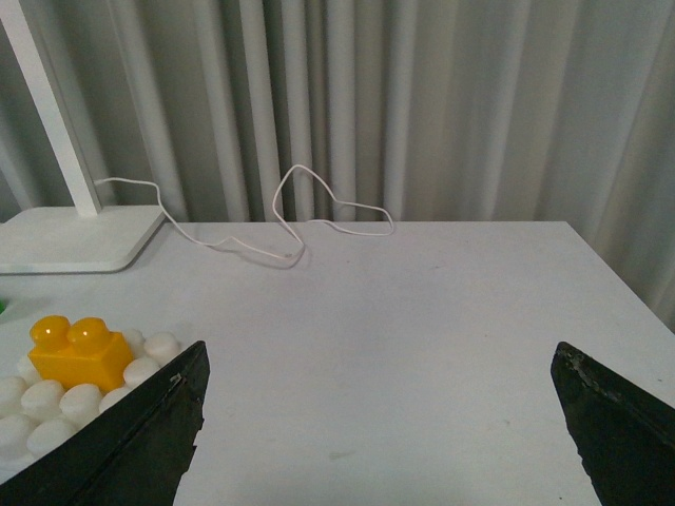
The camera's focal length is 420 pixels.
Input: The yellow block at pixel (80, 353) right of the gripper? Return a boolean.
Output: false
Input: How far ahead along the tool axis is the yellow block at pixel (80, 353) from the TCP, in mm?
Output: 144 mm
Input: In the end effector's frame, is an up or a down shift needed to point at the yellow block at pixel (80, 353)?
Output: down
